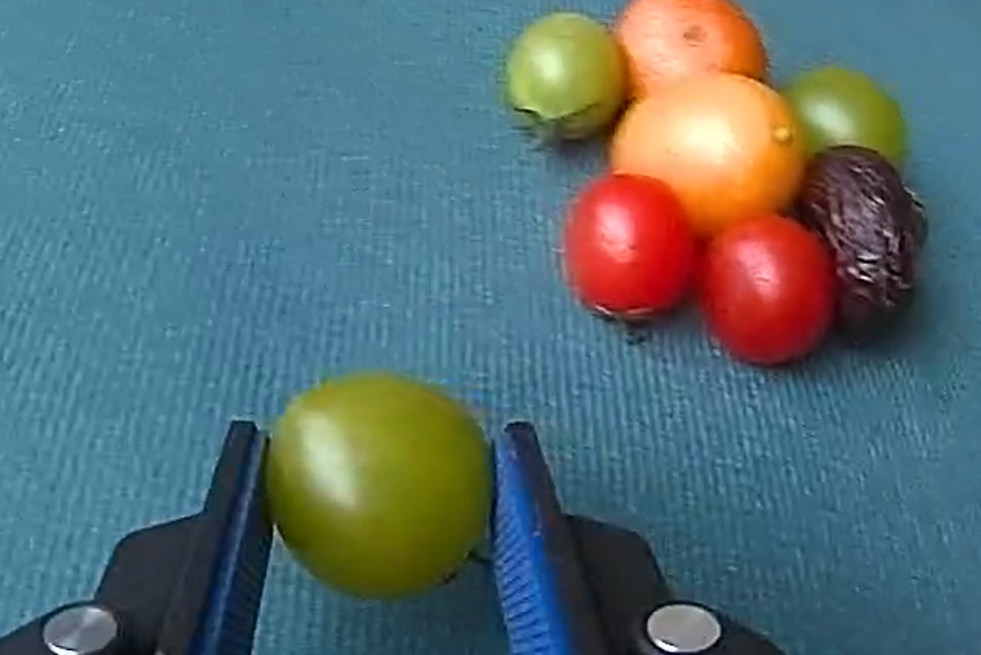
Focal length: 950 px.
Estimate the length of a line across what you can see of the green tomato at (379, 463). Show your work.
True size ≈ 2.9 cm
Endpoints: (379, 372), (379, 600)
Size in pixels = 600 - 372 = 228 px
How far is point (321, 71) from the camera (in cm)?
22.9
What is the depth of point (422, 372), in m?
0.17
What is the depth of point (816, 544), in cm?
15.0
